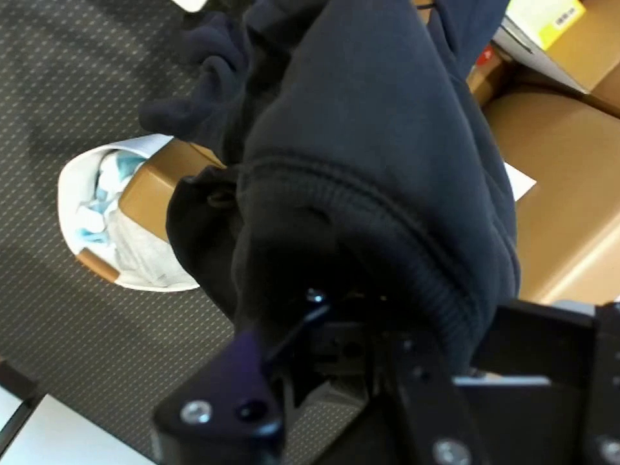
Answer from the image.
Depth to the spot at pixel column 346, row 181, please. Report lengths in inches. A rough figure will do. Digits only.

5

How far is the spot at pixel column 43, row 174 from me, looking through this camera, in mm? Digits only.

1347

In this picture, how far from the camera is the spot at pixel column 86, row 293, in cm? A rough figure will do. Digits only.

147

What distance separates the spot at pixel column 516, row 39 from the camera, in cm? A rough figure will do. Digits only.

81

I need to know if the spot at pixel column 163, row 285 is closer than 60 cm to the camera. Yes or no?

No.

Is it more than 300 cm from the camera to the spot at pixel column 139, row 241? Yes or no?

No.

